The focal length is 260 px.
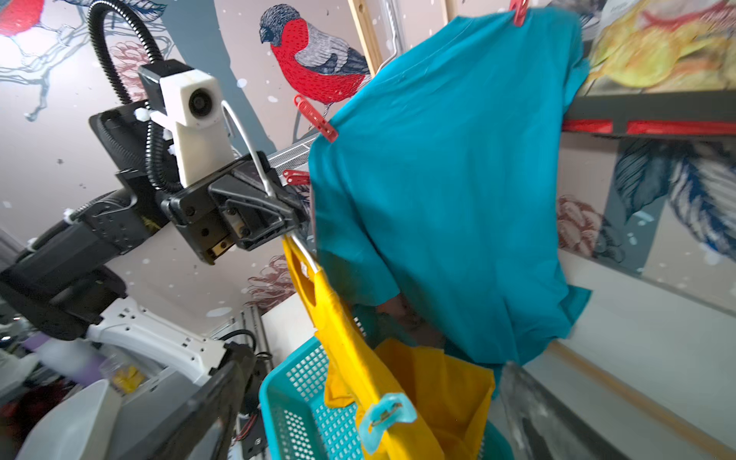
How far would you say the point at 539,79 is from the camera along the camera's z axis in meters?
0.357

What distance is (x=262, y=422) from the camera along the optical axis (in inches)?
20.57

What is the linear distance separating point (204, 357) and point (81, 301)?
19.7 centimetres

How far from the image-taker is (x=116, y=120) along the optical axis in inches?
9.44

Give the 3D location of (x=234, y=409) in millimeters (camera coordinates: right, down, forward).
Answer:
(-49, 61, 93)

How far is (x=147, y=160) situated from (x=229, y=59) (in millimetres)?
497

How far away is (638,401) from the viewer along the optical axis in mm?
375

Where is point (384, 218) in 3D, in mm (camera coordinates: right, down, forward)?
(20, -11, 344)

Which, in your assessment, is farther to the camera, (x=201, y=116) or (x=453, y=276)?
(x=453, y=276)

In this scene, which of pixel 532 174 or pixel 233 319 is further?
pixel 233 319

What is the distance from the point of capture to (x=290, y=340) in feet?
2.216

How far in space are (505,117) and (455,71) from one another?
0.355ft

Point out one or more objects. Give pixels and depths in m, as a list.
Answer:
- clothespin (316, 120): 0.269 m

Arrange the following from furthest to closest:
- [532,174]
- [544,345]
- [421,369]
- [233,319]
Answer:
[233,319] → [544,345] → [532,174] → [421,369]

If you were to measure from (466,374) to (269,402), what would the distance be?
336 millimetres

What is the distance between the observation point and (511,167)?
407mm

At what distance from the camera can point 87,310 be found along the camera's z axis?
39.0 centimetres

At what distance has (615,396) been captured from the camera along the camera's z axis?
0.390 m
